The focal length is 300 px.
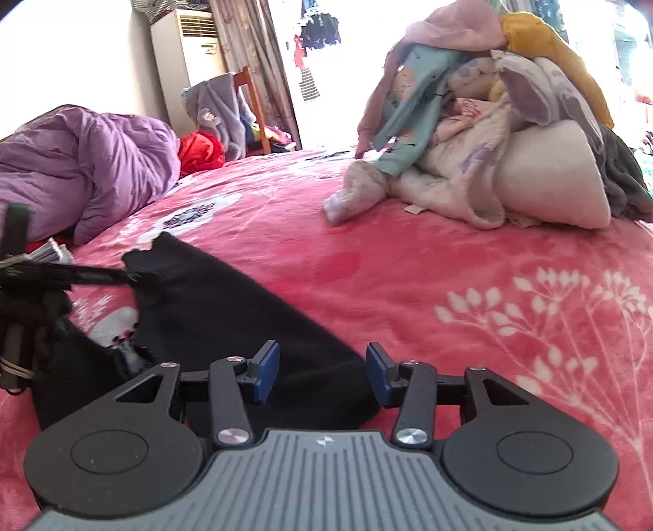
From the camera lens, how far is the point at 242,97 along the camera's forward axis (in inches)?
52.40

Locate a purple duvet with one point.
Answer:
[82,163]

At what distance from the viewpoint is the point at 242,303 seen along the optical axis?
25.7cm

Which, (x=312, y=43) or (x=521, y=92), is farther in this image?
(x=312, y=43)

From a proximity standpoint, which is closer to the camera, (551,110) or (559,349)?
(559,349)

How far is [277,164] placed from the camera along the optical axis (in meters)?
0.841

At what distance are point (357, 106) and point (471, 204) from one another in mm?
3159

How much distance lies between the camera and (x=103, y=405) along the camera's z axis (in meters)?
0.056

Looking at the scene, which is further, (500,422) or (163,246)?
(163,246)

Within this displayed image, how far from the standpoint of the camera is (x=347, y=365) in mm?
172

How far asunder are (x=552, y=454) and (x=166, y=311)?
12.05 inches

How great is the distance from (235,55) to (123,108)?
922 millimetres

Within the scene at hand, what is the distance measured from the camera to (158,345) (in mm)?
228

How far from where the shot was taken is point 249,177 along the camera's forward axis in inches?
30.21

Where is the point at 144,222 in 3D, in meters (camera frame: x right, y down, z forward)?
(-0.439, -0.133, 0.648)

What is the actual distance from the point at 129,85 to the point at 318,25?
1522 millimetres

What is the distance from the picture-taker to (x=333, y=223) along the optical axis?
0.371 m

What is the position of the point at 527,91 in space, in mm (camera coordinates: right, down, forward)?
(220, -200, 226)

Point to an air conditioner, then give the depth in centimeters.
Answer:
(188,56), 145.3 centimeters
